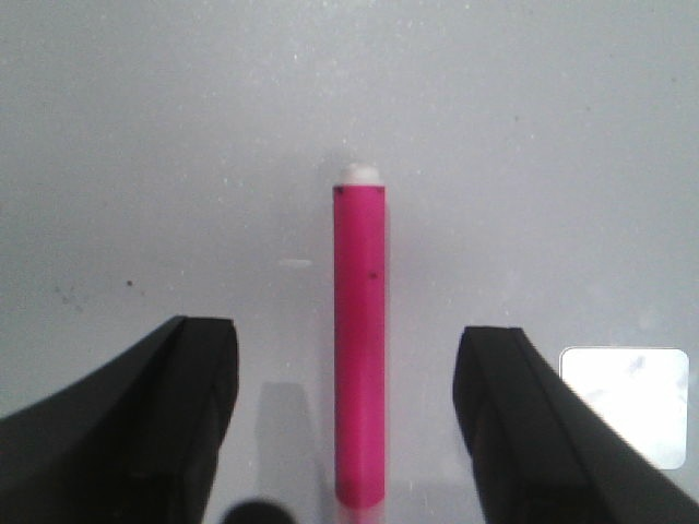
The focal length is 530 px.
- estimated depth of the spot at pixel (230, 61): 17.3 centimetres
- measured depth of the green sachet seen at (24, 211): no green sachet in view
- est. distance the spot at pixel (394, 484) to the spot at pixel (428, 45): 14.1 centimetres
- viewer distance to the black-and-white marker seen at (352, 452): not in this picture
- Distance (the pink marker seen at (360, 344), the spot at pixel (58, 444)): 10.1 centimetres
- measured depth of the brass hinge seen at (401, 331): brass hinge not found
